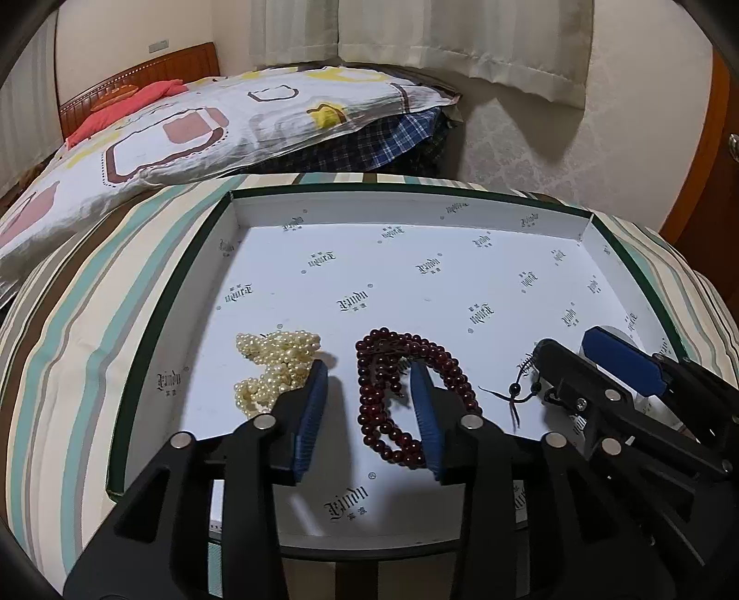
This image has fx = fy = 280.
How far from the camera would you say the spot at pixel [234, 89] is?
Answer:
~57.9 centimeters.
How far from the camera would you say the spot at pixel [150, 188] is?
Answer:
~32.0 centimeters.
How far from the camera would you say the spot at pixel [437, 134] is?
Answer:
~77.9 centimeters.
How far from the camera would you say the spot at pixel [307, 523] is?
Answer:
~8.7 centimeters.
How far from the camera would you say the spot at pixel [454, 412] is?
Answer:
~8.4 centimeters.
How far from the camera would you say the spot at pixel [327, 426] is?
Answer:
~11.7 centimeters.
